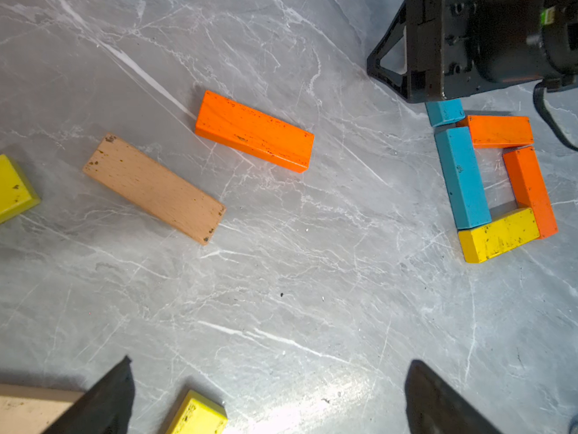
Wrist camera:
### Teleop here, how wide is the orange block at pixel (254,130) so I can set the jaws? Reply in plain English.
I'd say 0.031m.

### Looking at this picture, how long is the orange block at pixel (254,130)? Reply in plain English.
That's around 0.087m.

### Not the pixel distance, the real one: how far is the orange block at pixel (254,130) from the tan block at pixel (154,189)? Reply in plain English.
The distance is about 0.080m.

